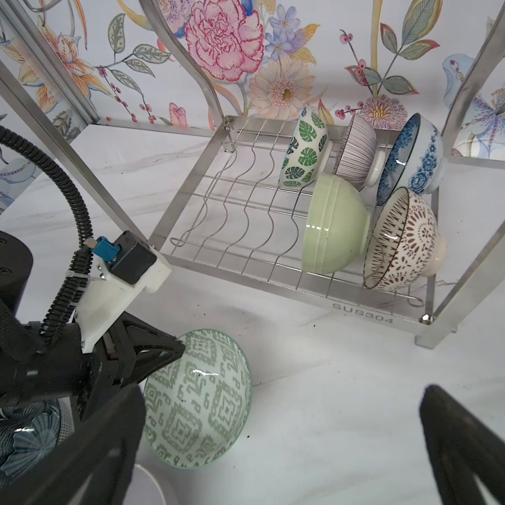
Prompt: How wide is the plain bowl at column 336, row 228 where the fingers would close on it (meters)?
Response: 0.069

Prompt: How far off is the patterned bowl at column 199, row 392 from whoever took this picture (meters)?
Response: 0.321

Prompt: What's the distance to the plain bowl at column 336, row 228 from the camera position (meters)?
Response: 0.289

